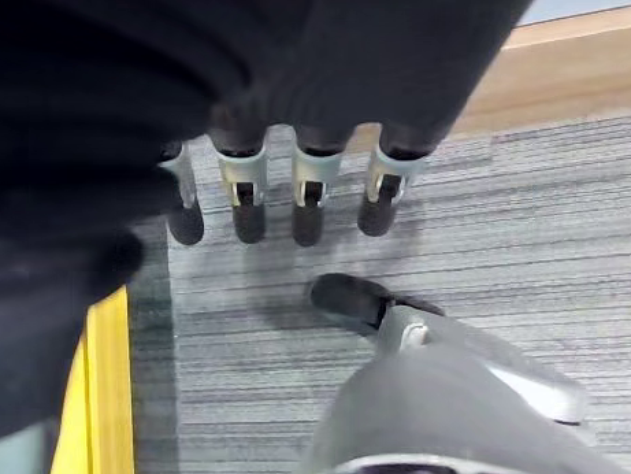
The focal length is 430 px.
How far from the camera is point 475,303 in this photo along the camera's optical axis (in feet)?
1.92

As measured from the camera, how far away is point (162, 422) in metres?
0.59

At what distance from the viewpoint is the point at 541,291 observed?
583mm

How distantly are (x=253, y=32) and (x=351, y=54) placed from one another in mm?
20

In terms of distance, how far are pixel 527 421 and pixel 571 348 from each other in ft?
1.59

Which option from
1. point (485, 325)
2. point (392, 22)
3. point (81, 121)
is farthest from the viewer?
point (485, 325)

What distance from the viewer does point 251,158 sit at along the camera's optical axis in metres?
0.13

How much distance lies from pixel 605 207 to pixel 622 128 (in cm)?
10.2

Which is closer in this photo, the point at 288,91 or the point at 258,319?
the point at 288,91

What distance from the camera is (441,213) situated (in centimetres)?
59.7

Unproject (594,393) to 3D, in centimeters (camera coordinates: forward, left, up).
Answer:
(56.7, -34.7, -19.8)

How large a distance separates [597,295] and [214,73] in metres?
0.64

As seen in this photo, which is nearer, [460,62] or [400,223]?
[460,62]

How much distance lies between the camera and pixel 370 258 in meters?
0.59

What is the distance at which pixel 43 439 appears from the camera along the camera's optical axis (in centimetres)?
8.5

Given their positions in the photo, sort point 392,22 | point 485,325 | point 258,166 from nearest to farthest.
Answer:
1. point 392,22
2. point 258,166
3. point 485,325

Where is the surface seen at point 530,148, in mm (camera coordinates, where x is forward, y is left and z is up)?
(596, -271, 110)

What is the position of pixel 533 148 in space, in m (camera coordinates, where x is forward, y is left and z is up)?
(0.596, -0.274, 0.110)

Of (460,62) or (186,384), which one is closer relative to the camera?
(460,62)

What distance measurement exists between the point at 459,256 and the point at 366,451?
1.630ft

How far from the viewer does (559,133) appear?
59.6 centimetres

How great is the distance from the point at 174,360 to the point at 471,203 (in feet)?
1.53

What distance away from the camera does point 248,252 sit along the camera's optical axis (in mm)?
608
